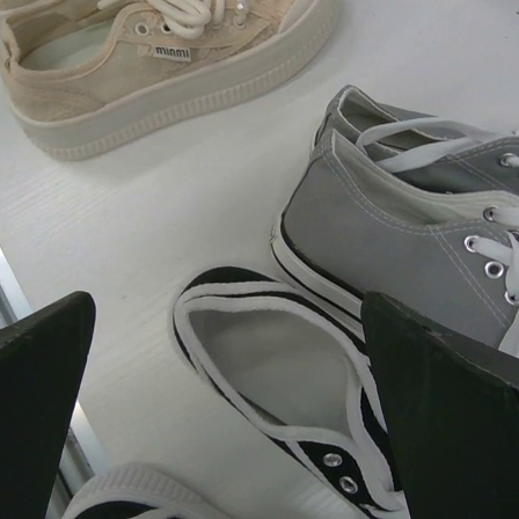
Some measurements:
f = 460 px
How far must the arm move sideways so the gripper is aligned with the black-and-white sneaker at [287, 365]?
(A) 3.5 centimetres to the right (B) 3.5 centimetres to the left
(A)
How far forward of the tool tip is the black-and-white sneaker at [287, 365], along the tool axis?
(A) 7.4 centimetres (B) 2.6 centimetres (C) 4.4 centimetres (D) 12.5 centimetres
(C)
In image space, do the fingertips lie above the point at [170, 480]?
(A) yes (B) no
(A)
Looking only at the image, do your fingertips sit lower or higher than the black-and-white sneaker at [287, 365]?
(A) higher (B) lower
(A)
